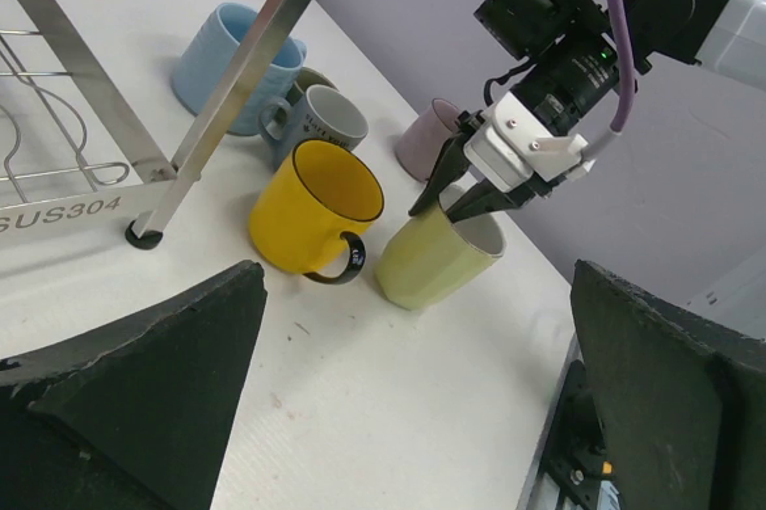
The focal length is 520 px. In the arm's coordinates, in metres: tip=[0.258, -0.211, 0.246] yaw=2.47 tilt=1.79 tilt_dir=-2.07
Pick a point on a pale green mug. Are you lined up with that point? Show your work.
Pale green mug: pixel (434, 256)
Where the gripper would land if lowered straight down: below the image
Error right in the image ≈ 0.125 m
Error up in the image ≈ 0.232 m
Image right, in the arm's axes = (cos(yaw), sin(yaw)) = (cos(2.47), sin(2.47)) = (-0.783, 0.622)
Image up, in the arm's axes = (-sin(yaw), cos(yaw)) = (-0.622, -0.783)
Move = error right * image right + error up * image up = 0.125 * (-0.783, 0.622) + 0.232 * (-0.622, -0.783) = (-0.242, -0.104) m
Target = tip + move = (0.258, -0.211) + (-0.242, -0.104) = (0.016, -0.315) m
Distance to move = sqrt((-0.242)^2 + (-0.104)^2) = 0.263 m
Lined up (within 0.02 m)? 0.263 >= 0.02, so no
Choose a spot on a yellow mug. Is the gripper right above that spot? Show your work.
Yellow mug: pixel (323, 213)
Where the gripper would land if lowered straight down: below the image
Error right in the image ≈ 0.017 m
Error up in the image ≈ 0.202 m
Image right, in the arm's axes = (cos(yaw), sin(yaw)) = (cos(2.47), sin(2.47)) = (-0.783, 0.622)
Image up, in the arm's axes = (-sin(yaw), cos(yaw)) = (-0.622, -0.783)
Move = error right * image right + error up * image up = 0.017 * (-0.783, 0.622) + 0.202 * (-0.622, -0.783) = (-0.139, -0.148) m
Target = tip + move = (0.258, -0.211) + (-0.139, -0.148) = (0.119, -0.359) m
Distance to move = sqrt((-0.139)^2 + (-0.148)^2) = 0.203 m
Lined up (within 0.02 m)? 0.203 >= 0.02, so no
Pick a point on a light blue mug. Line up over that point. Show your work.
Light blue mug: pixel (203, 62)
Where the gripper would land if lowered straight down: below the image
Error right in the image ≈ -0.123 m
Error up in the image ≈ 0.338 m
Image right, in the arm's axes = (cos(yaw), sin(yaw)) = (cos(2.47), sin(2.47)) = (-0.783, 0.622)
Image up, in the arm's axes = (-sin(yaw), cos(yaw)) = (-0.622, -0.783)
Move = error right * image right + error up * image up = -0.123 * (-0.783, 0.622) + 0.338 * (-0.622, -0.783) = (-0.114, -0.341) m
Target = tip + move = (0.258, -0.211) + (-0.114, -0.341) = (0.144, -0.552) m
Distance to move = sqrt((-0.114)^2 + (-0.341)^2) = 0.360 m
Lined up before moving (within 0.02 m)? 0.360 >= 0.02, so no
